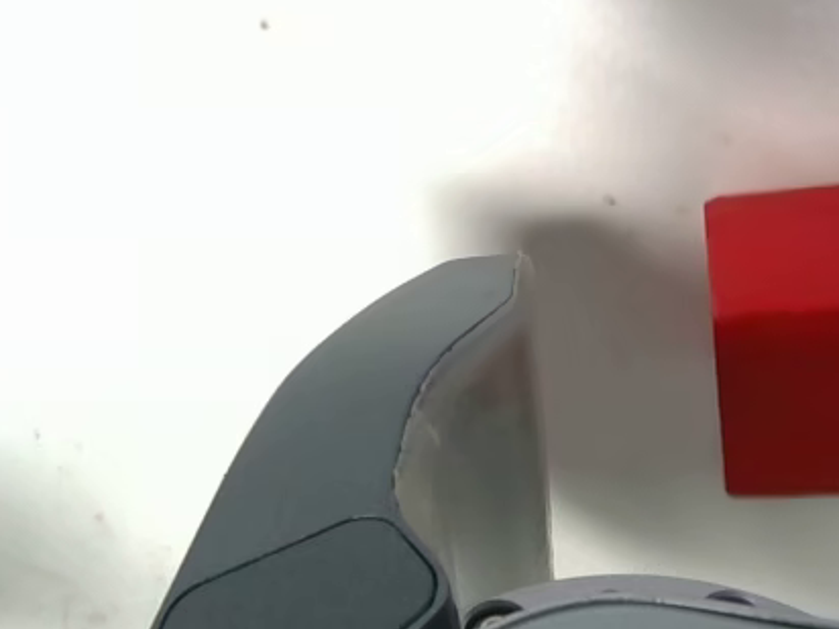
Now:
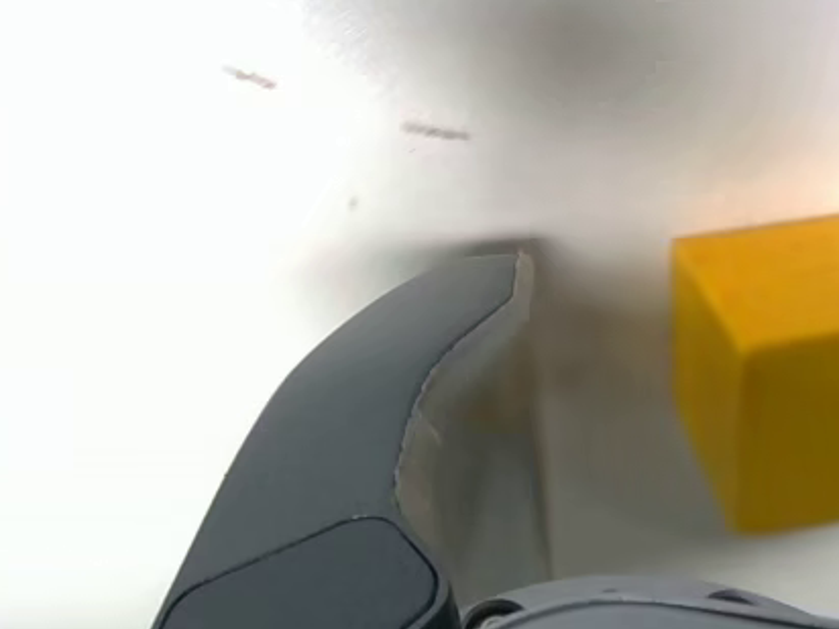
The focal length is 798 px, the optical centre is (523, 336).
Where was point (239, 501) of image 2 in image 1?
on the gripper
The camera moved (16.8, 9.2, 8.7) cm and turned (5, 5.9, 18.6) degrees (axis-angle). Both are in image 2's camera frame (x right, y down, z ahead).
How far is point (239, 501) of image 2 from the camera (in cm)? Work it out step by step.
Match in image 1: it moves with the camera, so can't triangulate
Estimated depth ≈ 8.0 cm
